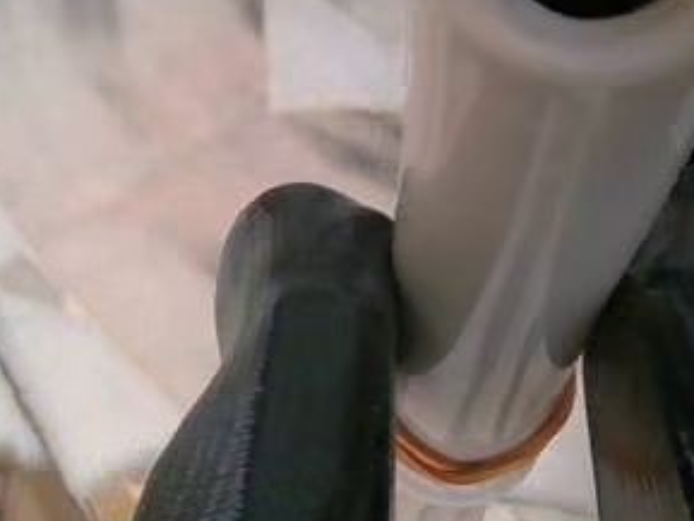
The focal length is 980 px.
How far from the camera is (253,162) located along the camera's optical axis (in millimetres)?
1035

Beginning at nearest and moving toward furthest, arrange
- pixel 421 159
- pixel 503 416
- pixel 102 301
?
1. pixel 421 159
2. pixel 503 416
3. pixel 102 301

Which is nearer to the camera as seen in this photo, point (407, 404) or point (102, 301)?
point (407, 404)

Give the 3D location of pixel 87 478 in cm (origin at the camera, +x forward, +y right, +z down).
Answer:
(84.2, -21.3, 17.9)

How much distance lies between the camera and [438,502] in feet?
0.389

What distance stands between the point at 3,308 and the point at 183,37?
0.381 metres

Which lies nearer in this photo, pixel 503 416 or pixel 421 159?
pixel 421 159

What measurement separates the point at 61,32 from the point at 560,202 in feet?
3.624

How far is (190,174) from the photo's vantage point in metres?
1.014

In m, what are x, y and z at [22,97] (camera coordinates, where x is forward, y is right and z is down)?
(1.038, -0.336, -0.171)

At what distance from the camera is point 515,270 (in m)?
0.077

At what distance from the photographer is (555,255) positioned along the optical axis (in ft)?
0.245

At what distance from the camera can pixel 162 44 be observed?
3.633 ft

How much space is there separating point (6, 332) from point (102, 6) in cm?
42.0

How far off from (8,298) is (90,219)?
10.9cm

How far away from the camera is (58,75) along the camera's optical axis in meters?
1.061

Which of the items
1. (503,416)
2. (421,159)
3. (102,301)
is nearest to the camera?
(421,159)

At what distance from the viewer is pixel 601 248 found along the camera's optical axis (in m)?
0.075

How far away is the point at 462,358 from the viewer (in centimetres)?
9.2

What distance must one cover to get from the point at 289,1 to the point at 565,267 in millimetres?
1145

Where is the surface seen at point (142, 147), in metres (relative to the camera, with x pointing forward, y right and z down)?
(1.025, -0.209, -0.118)

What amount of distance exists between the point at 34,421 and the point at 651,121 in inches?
33.84
